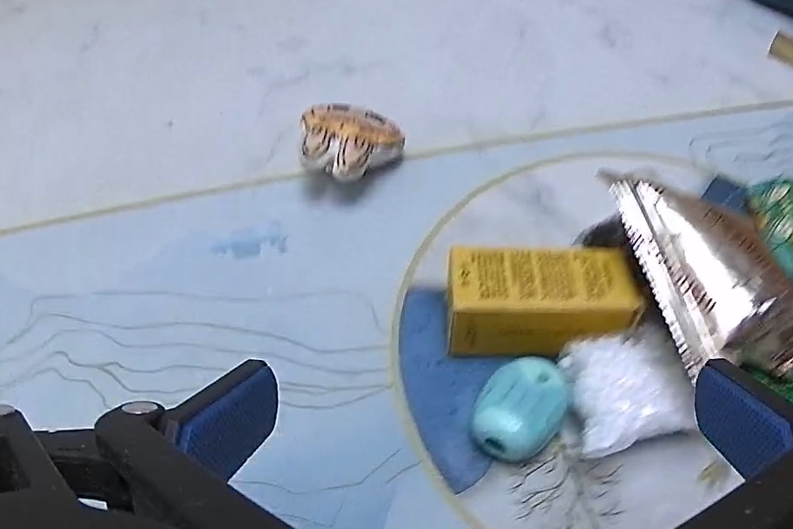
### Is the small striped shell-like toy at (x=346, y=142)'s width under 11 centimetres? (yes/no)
Yes

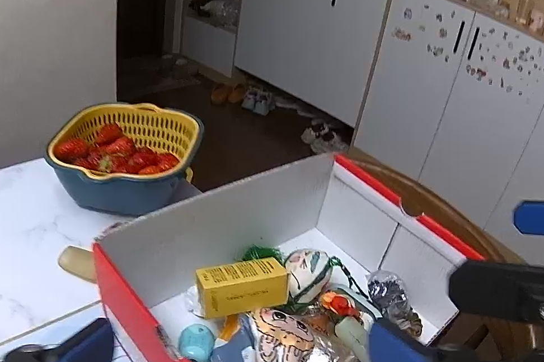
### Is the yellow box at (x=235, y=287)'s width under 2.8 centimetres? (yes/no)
No

